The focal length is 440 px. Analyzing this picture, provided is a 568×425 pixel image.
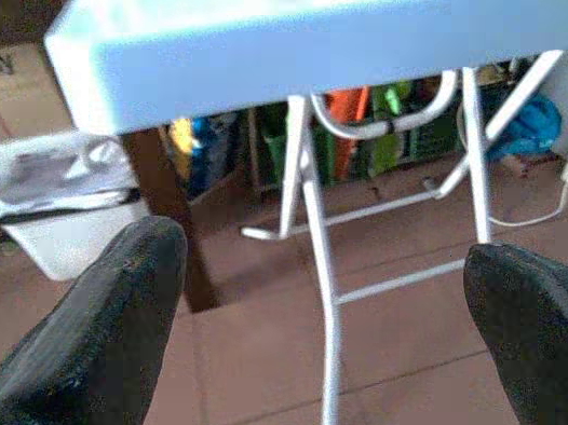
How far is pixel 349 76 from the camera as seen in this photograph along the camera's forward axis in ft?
0.724

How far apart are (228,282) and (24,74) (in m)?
0.661

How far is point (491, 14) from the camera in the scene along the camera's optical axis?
0.221 m

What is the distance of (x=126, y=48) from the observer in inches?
7.63

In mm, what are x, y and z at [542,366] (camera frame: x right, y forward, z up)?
(43, 71, -26)

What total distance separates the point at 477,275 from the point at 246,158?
1.162 metres

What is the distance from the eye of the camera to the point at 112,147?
102.4 centimetres

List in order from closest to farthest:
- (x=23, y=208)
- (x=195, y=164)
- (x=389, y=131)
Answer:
(x=389, y=131) < (x=23, y=208) < (x=195, y=164)

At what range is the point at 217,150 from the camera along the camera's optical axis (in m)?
1.130

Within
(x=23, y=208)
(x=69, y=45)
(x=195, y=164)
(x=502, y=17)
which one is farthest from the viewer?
(x=195, y=164)

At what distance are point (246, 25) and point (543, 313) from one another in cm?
17.3

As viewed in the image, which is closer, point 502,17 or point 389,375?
point 502,17

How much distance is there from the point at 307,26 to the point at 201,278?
789 mm

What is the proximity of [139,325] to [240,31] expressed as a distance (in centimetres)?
16.1

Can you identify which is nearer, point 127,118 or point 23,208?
point 127,118

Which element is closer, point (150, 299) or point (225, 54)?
point (150, 299)

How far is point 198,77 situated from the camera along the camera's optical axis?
205mm

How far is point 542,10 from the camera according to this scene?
22.7 centimetres

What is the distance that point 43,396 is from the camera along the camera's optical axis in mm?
55

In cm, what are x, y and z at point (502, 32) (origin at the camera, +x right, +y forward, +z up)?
(11.5, 22.8, 9.5)

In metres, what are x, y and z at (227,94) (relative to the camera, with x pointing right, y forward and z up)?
(-0.027, 0.213, 0.057)

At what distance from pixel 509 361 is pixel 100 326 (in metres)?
0.073

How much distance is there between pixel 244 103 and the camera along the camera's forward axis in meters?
0.218
